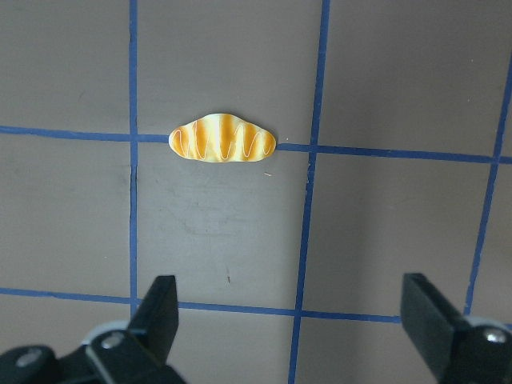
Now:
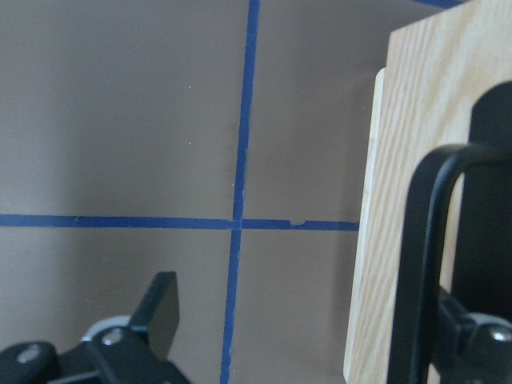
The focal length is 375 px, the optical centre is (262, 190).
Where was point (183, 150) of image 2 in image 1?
[463, 105]
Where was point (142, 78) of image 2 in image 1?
[441, 56]
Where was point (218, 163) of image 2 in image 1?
[486, 114]
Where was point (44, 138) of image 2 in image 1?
[376, 98]
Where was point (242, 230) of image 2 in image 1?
[499, 164]
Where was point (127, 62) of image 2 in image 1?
[432, 46]
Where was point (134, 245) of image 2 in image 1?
[423, 171]
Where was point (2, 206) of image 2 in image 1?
[348, 141]
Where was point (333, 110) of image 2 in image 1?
out of view
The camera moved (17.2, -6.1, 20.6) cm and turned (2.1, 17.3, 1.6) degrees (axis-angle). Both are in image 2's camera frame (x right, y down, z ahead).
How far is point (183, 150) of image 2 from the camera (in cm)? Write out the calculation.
In image 1: (463, 105)
Lens distortion: small
Corrected for the turn = (463, 105) rotated by (-2.1, -17.3, -1.6) degrees = (331, 124)
Shift in x = 331 - 183 = 148 px
Pixels from centre = 331 - 262 = 69 px
Depth = (focal length * move right - pixels from centre * move ahead) / shift = (375 * 17.2 - 69 * 20.6) / 148 = (6450 - 1421.4) / 148 = 5028.6 / 148 = 34.0 cm
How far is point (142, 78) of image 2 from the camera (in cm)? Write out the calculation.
In image 1: (441, 56)
Lens distortion: small
Corrected for the turn = (441, 56) rotated by (-2.1, -17.3, -1.6) degrees = (312, 79)
Shift in x = 312 - 142 = 170 px
Pixels from centre = 312 - 262 = 50 px
Depth = (focal length * move right - pixels from centre * move ahead) / shift = (375 * 17.2 - 50 * 20.6) / 170 = (6450 - 1030) / 170 = 5420 / 170 = 31.9 cm
